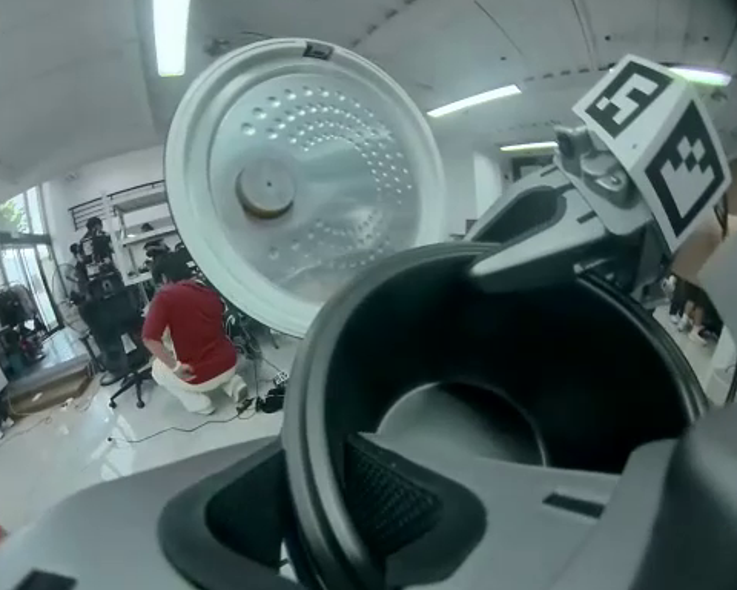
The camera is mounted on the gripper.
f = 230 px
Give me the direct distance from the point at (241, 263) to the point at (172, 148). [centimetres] 8.9 centimetres
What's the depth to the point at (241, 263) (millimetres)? 144 millimetres
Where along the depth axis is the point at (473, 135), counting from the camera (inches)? 167.8 inches
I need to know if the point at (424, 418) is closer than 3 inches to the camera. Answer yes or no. no
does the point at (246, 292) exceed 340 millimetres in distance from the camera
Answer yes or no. no
